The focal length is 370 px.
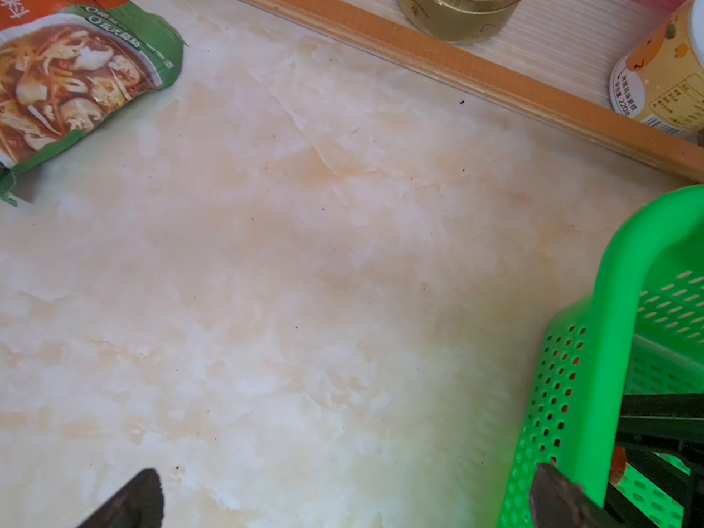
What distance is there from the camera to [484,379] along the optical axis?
8.90 inches

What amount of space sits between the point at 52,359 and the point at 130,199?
0.092 metres

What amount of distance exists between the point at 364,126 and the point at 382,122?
0.013 meters

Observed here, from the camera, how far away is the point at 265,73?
256 millimetres

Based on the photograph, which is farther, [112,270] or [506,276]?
[506,276]

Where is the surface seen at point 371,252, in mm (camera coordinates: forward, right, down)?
(235, 12, -6)

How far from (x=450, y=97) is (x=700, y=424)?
0.221m

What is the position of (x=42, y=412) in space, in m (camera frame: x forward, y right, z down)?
(0.186, -0.160, 0.072)

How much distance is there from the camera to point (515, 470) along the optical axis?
0.208 meters

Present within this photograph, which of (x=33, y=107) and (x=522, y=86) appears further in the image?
(x=522, y=86)

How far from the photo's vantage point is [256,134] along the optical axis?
0.244 m

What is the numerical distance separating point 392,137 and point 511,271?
0.115 m

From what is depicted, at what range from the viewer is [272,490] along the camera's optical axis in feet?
0.635

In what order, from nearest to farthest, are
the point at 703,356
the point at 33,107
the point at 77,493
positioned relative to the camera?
1. the point at 77,493
2. the point at 33,107
3. the point at 703,356

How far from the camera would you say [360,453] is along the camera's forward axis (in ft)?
0.672

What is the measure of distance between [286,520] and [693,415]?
0.190m

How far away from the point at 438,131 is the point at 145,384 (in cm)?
23.6

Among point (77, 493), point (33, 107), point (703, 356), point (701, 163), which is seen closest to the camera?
point (77, 493)

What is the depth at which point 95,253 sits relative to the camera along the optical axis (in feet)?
0.688

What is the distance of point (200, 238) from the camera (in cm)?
22.1

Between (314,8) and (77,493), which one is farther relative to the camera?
(314,8)

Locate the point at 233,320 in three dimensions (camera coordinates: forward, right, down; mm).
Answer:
(212, -68, 31)

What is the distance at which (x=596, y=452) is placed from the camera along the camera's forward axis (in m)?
0.126
